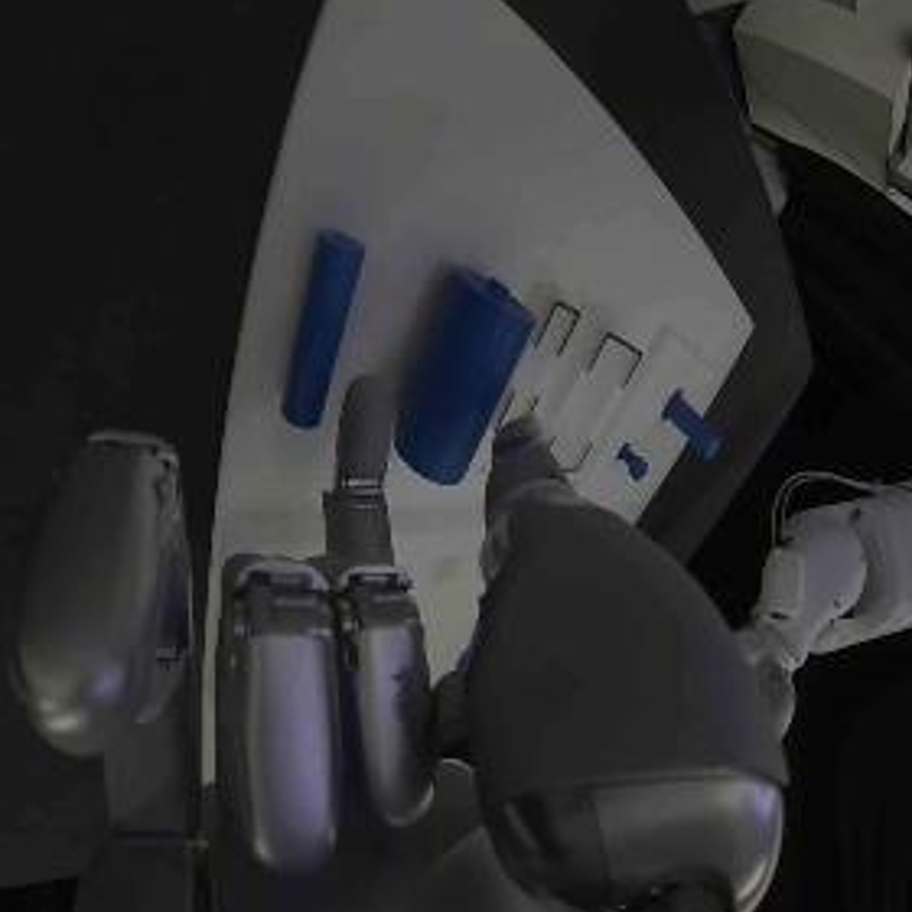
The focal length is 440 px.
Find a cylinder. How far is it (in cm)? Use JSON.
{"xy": [477, 333], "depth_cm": 13.8}
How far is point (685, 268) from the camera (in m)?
0.220
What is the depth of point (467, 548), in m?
0.243
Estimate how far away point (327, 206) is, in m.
0.115
